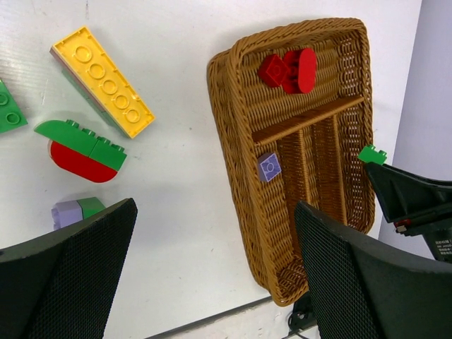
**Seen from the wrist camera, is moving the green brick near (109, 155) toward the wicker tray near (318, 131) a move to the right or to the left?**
right

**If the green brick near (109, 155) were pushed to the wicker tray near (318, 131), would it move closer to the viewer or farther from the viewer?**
farther

